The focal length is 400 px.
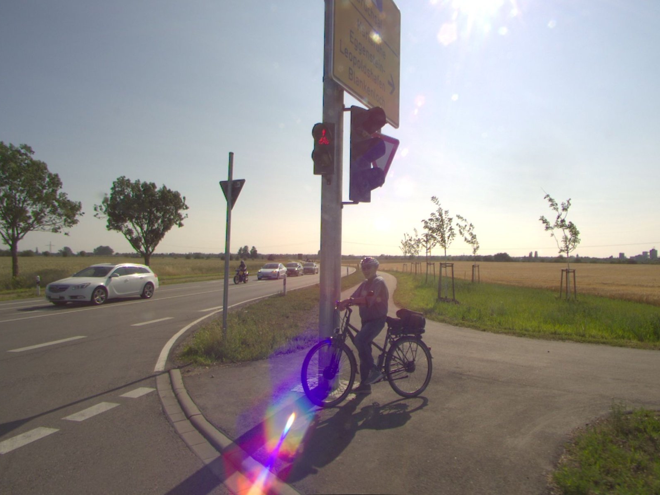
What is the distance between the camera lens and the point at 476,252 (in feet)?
123

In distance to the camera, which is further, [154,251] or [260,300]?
[154,251]

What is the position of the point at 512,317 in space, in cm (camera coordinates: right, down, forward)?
(639, 237, 1381)

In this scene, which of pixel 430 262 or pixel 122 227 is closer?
pixel 430 262

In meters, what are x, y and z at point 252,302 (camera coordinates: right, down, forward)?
(-2.97, 2.06, 15.80)

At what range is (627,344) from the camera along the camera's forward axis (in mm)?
9066

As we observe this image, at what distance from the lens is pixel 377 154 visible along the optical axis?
525 cm

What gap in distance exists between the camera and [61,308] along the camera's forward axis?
1399cm

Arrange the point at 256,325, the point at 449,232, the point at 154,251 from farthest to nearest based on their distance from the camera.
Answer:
the point at 154,251 > the point at 449,232 > the point at 256,325

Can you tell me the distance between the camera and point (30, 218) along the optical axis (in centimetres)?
3044

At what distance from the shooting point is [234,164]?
7.31 m

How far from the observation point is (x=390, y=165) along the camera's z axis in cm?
582

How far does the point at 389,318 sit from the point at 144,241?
4279 cm

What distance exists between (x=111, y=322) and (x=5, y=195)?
92.9 ft

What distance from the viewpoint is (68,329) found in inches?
377

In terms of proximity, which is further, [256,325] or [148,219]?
[148,219]

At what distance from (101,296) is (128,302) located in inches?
36.4

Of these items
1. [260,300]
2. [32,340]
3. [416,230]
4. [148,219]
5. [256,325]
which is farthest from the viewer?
[416,230]

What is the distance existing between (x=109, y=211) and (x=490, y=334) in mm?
38257

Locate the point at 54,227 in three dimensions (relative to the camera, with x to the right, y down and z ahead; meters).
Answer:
(-20.97, -1.44, 32.16)

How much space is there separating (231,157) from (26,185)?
27887mm

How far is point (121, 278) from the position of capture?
16.7 meters

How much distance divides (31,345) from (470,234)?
3537cm
